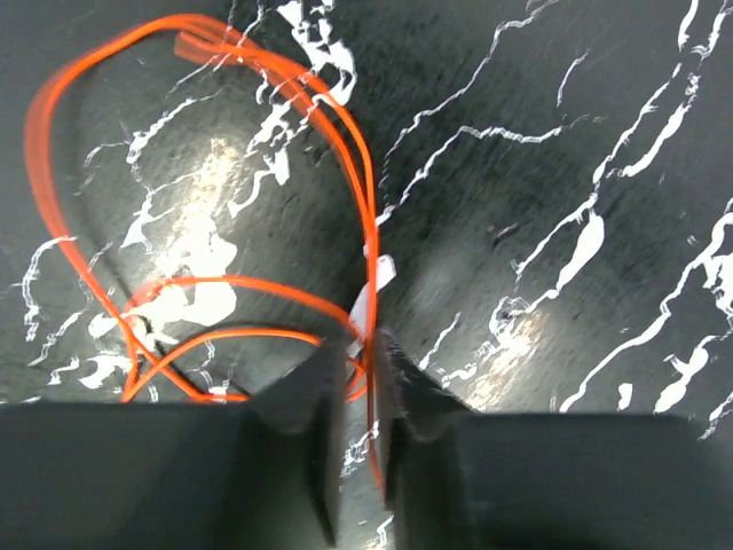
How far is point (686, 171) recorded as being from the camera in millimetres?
148

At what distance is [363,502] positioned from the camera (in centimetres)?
17.7

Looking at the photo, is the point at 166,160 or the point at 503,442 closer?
the point at 503,442

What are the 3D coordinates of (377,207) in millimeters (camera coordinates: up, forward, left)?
(23, 144, -3)

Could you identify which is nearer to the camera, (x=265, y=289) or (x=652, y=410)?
(x=265, y=289)

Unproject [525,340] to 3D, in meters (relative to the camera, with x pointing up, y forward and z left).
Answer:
(-0.022, 0.162, -0.057)

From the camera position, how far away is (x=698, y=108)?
5.62 inches

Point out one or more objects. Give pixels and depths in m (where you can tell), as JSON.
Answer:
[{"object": "marbled black table", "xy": [550, 172], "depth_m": 0.145}, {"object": "orange cable", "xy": [369, 201]}]

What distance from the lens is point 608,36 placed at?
0.13 m

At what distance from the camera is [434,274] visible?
0.15 meters

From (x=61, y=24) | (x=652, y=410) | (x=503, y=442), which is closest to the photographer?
(x=503, y=442)

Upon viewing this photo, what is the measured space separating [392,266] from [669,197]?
0.320 feet

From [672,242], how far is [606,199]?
31mm

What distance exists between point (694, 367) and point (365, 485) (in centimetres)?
13.6

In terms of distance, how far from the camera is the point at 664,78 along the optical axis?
5.49 inches

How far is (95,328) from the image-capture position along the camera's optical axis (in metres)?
0.15

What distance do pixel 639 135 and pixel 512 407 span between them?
0.342 ft

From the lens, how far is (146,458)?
1.22 inches
